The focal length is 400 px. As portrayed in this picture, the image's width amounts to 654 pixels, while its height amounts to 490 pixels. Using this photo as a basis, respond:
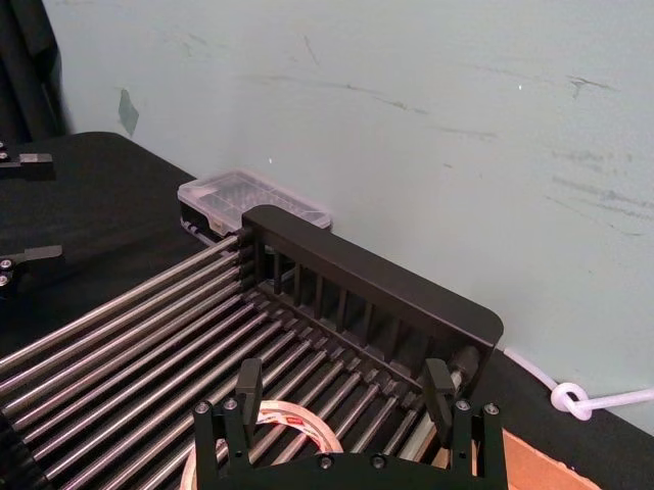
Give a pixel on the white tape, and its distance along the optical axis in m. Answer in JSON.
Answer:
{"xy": [279, 413], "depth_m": 0.260}

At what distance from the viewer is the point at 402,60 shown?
307mm

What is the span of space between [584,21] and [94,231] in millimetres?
485

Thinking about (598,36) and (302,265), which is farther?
(302,265)

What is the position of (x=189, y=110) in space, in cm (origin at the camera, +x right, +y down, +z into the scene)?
(-18.7, -18.8, 53.6)

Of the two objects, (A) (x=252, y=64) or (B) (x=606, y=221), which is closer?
(B) (x=606, y=221)

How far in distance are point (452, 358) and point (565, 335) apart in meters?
0.13

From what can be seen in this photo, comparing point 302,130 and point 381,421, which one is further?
point 302,130

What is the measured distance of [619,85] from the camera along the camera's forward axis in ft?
0.74

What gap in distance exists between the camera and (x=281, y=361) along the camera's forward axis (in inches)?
12.24

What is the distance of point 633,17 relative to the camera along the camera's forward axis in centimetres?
21.1

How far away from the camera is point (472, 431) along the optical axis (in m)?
0.15

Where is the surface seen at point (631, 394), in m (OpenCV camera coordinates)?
(0.215, 0.103, 0.285)

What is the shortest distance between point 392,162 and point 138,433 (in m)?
0.28

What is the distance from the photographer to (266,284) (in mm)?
368

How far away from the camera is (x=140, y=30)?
54.1 cm

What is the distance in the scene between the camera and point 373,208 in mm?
388

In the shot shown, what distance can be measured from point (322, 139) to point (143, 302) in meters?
0.22
